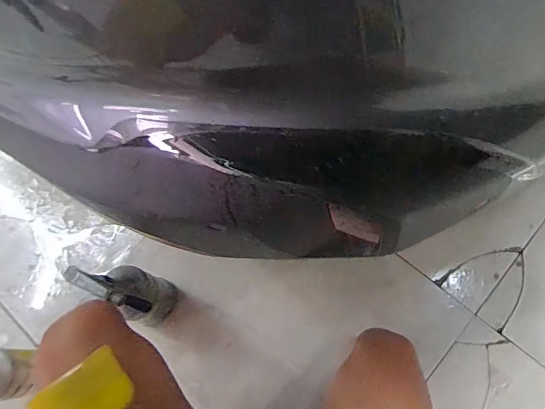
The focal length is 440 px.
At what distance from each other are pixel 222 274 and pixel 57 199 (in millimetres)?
447

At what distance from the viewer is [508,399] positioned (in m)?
0.762

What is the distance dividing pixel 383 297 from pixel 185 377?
0.404m

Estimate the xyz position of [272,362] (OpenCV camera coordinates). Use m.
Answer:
(0.001, 0.300, 0.830)

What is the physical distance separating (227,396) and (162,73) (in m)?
0.595

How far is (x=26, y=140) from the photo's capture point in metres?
0.456

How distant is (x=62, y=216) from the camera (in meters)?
1.014

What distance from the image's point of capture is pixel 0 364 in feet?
2.415

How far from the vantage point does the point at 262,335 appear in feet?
2.765

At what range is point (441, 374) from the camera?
78.6 cm

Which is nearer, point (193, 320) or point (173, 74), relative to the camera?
point (173, 74)

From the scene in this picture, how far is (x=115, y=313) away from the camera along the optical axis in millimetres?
567

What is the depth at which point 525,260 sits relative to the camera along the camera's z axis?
2.748ft

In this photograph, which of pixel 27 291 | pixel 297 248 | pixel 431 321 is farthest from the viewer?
pixel 27 291

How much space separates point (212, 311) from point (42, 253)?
0.424 metres

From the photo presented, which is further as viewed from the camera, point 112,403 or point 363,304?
point 363,304

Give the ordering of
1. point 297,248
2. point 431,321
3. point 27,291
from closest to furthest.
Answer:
point 297,248 → point 431,321 → point 27,291

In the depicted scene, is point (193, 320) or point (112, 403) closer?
point (112, 403)

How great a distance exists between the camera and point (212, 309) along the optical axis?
0.868m

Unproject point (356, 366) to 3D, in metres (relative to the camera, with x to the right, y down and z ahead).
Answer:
(0.141, 0.271, 0.724)

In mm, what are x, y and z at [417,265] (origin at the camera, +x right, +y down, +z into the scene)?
(287, 122, 855)

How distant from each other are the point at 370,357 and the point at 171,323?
38.7cm

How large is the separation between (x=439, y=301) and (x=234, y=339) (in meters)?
0.402
